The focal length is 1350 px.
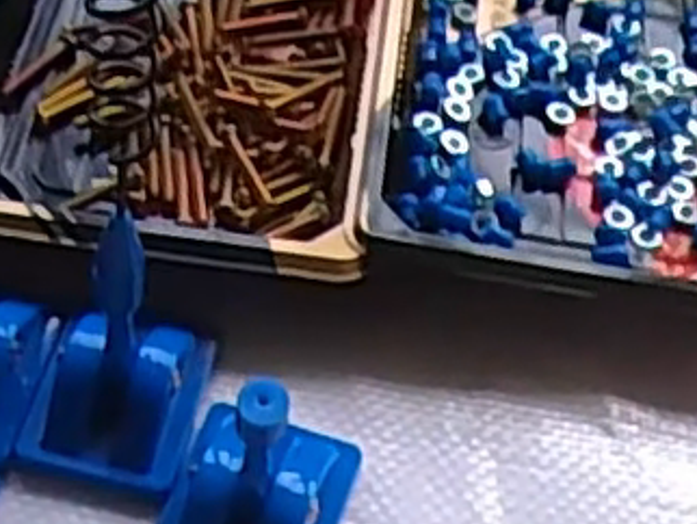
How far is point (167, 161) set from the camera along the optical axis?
13.09 inches

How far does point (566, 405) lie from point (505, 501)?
29mm

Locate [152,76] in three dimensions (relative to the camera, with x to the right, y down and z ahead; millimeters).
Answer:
(-51, -48, 350)

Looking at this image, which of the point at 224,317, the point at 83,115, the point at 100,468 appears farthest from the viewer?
the point at 83,115

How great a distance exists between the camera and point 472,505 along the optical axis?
0.29m

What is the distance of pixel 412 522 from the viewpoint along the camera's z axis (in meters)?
0.28

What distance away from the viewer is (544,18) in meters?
0.38

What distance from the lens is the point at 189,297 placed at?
30.8 cm

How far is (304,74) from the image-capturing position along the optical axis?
0.35 m

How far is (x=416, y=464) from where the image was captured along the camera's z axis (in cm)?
29.2

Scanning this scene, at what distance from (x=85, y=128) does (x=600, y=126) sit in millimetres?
132

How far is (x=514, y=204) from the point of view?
0.33 m

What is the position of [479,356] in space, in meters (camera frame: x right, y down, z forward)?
(0.030, 0.022, 0.318)

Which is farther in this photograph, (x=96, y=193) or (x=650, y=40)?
(x=650, y=40)

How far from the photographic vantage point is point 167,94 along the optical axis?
0.35 meters

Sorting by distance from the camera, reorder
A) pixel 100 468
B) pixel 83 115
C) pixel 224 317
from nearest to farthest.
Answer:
pixel 100 468
pixel 224 317
pixel 83 115

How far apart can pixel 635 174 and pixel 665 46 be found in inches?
2.03

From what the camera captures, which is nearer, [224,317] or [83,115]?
[224,317]

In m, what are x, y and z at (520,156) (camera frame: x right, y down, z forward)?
(0.043, -0.026, 0.342)

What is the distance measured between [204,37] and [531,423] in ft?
0.45

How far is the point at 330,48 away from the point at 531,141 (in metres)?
0.06

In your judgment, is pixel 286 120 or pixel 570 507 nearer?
pixel 570 507

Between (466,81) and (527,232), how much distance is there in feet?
0.16
